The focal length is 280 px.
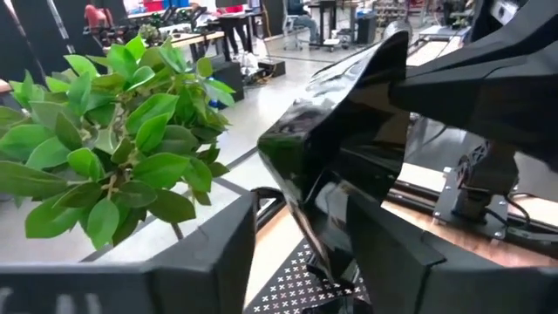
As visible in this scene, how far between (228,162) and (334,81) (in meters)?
2.43

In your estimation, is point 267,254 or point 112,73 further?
point 267,254

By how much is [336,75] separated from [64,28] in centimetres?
511.5

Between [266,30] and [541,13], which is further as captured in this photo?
[266,30]

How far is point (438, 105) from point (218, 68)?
3.62m

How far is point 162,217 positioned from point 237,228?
0.17 metres

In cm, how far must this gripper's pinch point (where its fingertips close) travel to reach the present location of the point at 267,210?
56.2

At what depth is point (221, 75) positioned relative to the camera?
351.6 centimetres

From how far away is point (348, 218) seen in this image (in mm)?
106

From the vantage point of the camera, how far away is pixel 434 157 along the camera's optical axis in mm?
2272

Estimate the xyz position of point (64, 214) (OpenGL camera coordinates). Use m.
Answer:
(-0.149, -0.038, -0.193)

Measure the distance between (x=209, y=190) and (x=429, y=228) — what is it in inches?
20.21

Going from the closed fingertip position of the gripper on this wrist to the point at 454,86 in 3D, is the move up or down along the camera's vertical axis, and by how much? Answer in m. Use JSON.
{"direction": "up", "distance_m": 0.051}

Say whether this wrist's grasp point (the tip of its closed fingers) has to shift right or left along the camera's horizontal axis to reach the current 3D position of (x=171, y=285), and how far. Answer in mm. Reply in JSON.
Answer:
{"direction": "left", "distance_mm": 25}

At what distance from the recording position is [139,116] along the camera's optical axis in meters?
0.22

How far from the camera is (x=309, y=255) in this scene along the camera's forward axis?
395mm

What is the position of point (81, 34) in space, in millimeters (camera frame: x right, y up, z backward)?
(-2809, 1758, -3931)

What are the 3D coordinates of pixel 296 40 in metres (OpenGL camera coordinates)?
(0.287, 2.264, -5.370)

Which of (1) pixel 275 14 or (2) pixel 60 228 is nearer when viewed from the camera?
(2) pixel 60 228

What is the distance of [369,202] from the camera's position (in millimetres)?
99

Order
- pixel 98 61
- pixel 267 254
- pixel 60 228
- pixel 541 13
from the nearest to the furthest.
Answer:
1. pixel 541 13
2. pixel 60 228
3. pixel 98 61
4. pixel 267 254

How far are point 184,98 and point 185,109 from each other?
1.1 cm

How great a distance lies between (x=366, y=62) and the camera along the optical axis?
12.0cm

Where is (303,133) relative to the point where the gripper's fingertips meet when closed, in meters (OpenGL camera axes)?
(-0.001, 0.029, -0.002)

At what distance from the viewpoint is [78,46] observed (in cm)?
400.2

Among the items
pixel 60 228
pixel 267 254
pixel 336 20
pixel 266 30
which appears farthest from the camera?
pixel 336 20

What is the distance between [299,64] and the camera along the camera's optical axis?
4996 millimetres
